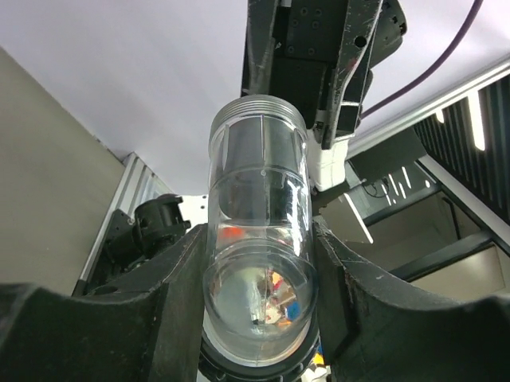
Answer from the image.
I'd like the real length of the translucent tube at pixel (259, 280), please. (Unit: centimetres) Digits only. 12.6
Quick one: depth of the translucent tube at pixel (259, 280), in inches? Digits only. 4.3
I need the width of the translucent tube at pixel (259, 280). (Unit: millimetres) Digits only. 43
